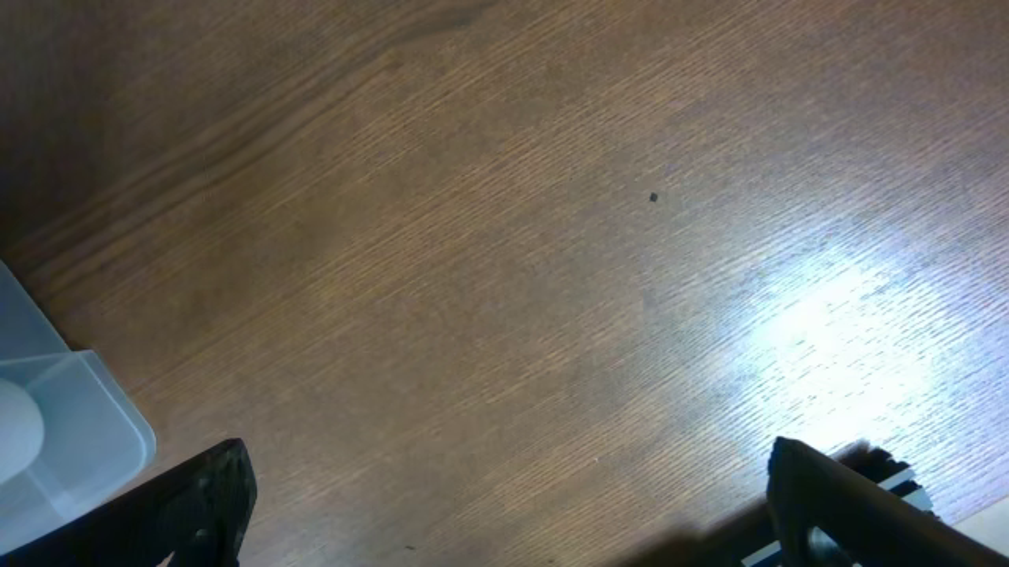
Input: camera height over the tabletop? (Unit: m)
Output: 0.281
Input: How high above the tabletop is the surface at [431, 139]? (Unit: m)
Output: 0.000
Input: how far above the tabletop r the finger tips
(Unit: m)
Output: 0.189
